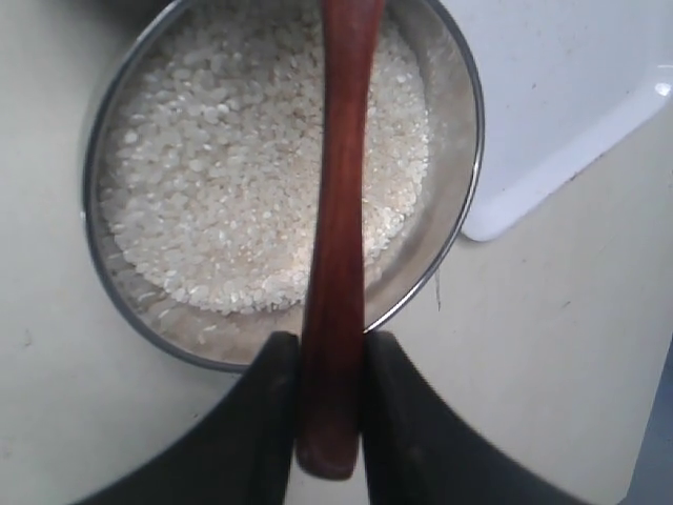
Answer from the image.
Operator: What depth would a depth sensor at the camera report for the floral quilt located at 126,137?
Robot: I don't see the floral quilt anywhere in the frame.
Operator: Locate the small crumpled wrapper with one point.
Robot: The camera can't see the small crumpled wrapper from here.
